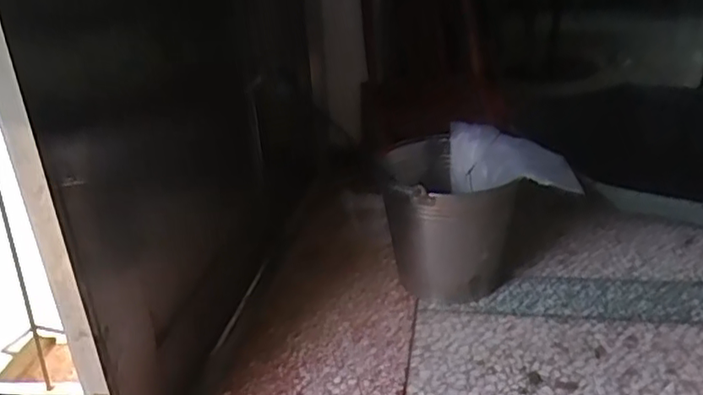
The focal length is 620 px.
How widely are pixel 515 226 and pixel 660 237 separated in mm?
466

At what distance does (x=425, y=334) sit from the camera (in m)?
1.25

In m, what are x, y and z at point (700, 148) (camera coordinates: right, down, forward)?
(1.011, -0.141, 1.785)

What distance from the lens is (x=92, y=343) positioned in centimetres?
84.5

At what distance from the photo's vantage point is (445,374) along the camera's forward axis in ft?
3.73

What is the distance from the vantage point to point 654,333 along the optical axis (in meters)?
1.21

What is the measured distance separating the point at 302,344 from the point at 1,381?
53.1cm

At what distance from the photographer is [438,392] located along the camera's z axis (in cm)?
109.7

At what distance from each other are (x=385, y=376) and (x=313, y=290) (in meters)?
0.45

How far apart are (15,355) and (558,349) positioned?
102.4cm

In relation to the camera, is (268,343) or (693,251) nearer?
(268,343)

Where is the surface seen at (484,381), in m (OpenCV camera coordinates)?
(0.241, 0.333, 1.115)

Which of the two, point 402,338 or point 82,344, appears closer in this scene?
point 82,344

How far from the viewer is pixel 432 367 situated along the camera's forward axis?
1.16 m

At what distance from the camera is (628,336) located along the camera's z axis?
47.13 inches

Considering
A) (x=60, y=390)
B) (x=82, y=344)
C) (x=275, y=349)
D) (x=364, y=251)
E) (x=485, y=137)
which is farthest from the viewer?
(x=364, y=251)

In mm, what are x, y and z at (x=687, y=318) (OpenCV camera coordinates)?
(680, 245, 1245)

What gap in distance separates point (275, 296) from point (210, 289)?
0.16 metres

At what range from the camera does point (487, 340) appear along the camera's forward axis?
3.988 ft

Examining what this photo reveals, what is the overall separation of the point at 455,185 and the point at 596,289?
1.261 feet

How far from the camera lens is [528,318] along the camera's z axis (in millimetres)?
1279

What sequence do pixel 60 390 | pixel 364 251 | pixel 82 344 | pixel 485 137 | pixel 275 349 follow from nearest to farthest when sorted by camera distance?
pixel 82 344
pixel 60 390
pixel 275 349
pixel 485 137
pixel 364 251

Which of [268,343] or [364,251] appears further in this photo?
[364,251]
